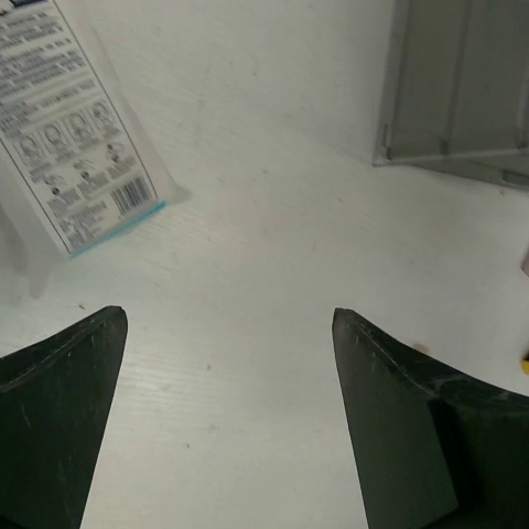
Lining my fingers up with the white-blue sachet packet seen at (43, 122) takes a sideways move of 8.1 centimetres left.
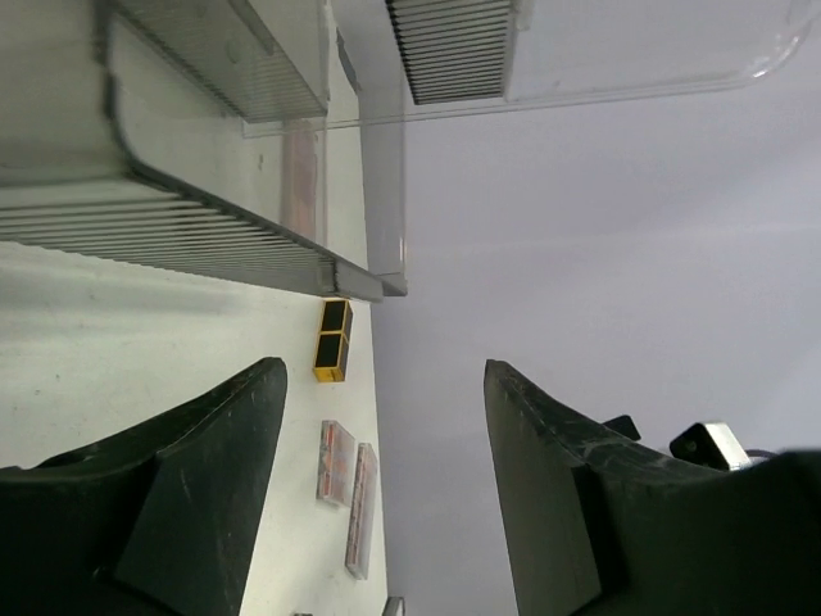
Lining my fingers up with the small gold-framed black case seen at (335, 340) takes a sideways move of 5.2 centimetres left.
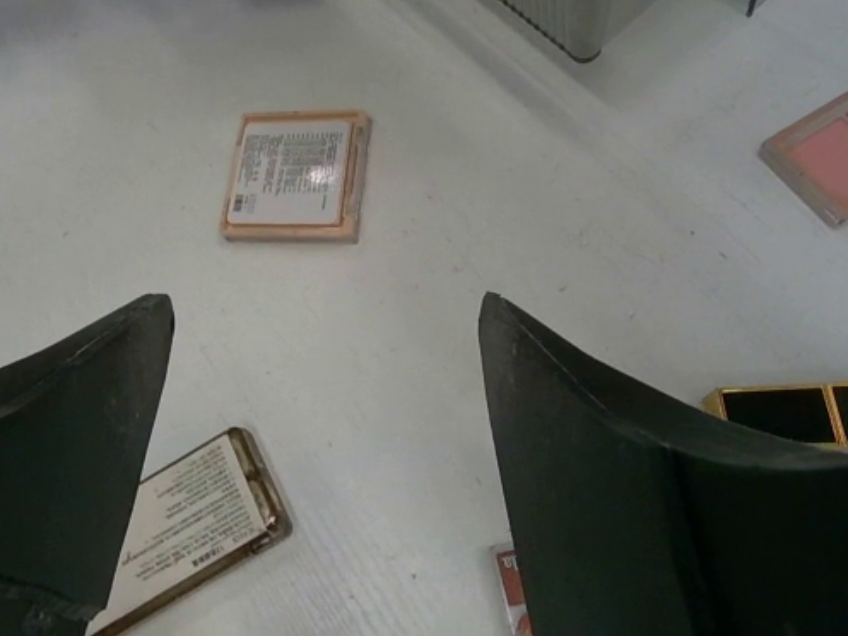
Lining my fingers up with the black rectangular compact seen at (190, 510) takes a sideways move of 6.4 centimetres left.
